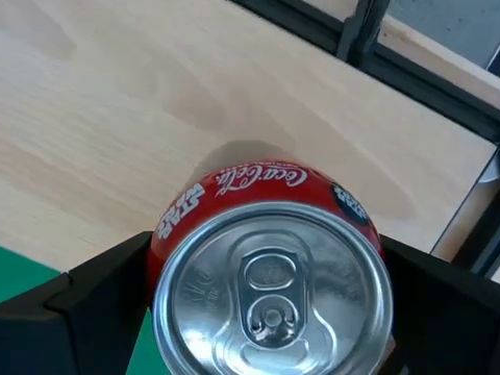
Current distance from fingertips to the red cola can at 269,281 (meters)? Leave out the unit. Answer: 0.028
